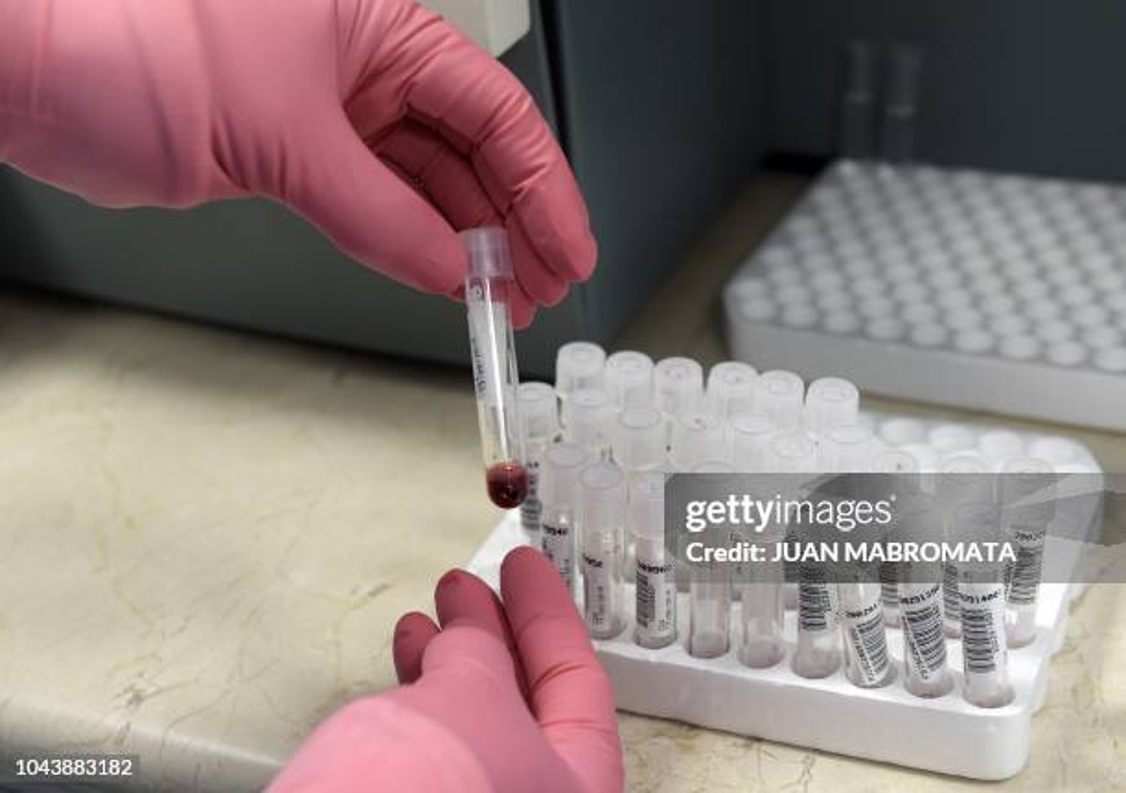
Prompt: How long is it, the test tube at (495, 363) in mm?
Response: It's about 75 millimeters long.

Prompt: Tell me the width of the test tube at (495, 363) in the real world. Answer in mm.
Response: Around 11 millimeters across.

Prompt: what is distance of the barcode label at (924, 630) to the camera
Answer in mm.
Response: I'd say 587 millimeters.

